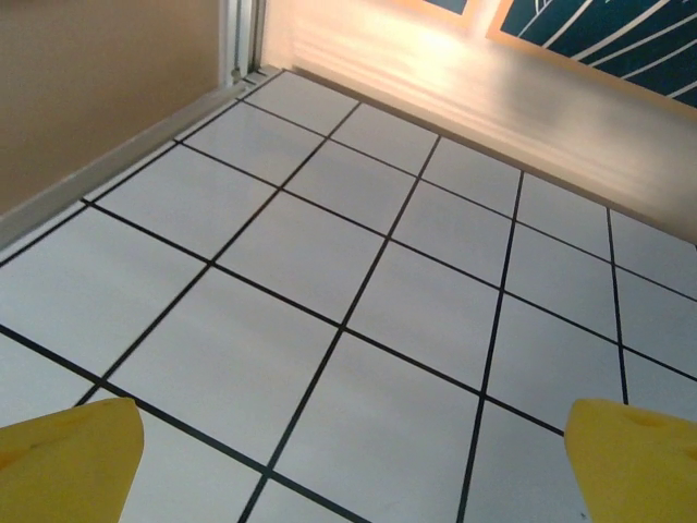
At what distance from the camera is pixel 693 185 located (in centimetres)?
44.8

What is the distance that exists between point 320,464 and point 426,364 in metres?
0.095

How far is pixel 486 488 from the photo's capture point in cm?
23.4

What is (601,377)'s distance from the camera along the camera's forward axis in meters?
0.306

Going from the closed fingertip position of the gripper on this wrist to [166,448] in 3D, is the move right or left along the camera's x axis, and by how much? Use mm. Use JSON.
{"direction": "left", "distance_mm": 90}

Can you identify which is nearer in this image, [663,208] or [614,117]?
[614,117]

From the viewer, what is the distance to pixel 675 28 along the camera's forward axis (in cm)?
38.0

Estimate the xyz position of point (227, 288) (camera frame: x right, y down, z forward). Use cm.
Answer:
(-7.8, 1.6, 28.3)

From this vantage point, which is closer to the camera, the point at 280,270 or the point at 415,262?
the point at 280,270

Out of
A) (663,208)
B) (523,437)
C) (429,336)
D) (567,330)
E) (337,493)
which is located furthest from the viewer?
(663,208)

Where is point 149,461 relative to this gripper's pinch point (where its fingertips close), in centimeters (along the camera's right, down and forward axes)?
(-9.6, 6.1, 11.1)

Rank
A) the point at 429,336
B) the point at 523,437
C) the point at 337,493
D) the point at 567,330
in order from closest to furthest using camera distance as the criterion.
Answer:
the point at 337,493
the point at 523,437
the point at 429,336
the point at 567,330

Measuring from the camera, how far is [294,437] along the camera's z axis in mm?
229

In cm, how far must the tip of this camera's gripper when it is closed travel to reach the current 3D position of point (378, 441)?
15.8

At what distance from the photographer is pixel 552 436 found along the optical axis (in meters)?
0.265

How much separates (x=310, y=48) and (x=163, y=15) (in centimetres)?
16.9

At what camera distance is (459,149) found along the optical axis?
47.6 centimetres

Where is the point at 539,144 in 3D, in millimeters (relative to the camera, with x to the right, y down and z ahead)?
(216, -134, 480)

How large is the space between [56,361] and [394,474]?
189mm

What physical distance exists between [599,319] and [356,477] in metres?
0.243

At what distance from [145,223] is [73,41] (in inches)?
6.29

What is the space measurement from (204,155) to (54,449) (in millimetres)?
334

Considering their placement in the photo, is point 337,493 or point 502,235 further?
point 502,235

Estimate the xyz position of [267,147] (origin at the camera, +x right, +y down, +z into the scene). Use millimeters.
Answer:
(-73, -108, 399)

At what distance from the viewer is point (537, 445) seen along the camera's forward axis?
25.8 centimetres

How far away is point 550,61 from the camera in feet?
1.407

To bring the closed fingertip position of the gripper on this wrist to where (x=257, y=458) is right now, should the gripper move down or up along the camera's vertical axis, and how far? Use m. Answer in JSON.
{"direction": "down", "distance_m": 0.064}
